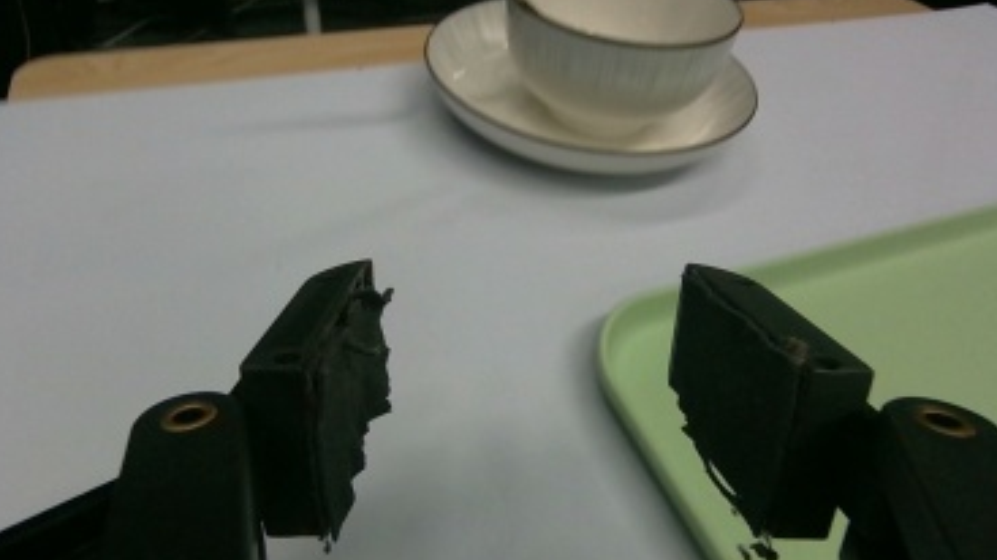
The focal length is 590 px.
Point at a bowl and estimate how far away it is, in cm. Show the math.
Position in the image: (618, 58)
Edge pixels: (512, 50), (729, 50)
Size in the image = 729 − 512 = 217 px
Actual size ≈ 9.8 cm
Depth = focal length × actual size / size in the image = 590 × 9.8 / 217 = 26.6 cm
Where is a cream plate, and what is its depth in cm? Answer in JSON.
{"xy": [487, 96], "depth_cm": 33.3}
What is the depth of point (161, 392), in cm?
19.7
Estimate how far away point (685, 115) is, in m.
0.321
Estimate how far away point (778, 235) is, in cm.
28.5
